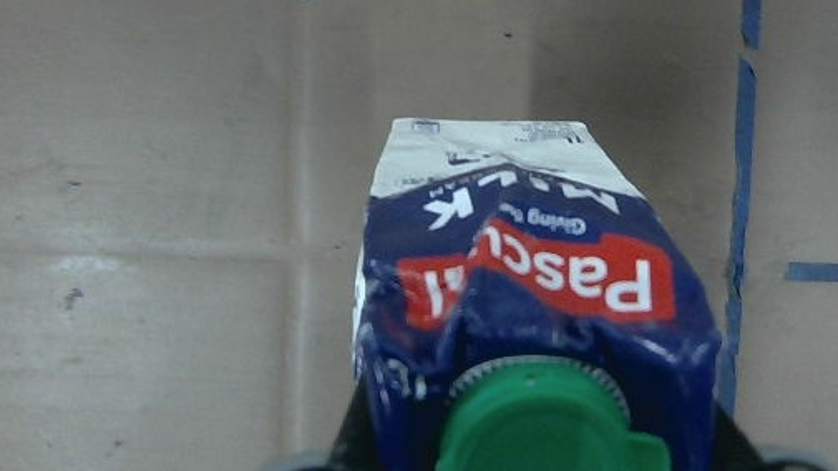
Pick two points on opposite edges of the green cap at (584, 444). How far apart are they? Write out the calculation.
Real span ≈ 3.5 cm
Edges: (442, 444), (664, 444)
Span in the image = 664 - 442 = 222 px
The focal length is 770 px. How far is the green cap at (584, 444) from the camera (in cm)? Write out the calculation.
Distance = focal length * real span / span in the image = 770 * 3.5 / 222 = 12.1 cm
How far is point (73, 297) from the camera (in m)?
0.404
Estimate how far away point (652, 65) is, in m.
0.403
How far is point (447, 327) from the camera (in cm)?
12.7
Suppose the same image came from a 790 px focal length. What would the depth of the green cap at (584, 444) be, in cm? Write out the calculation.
Distance = focal length * real span / span in the image = 790 * 3.5 / 222 = 12.5 cm
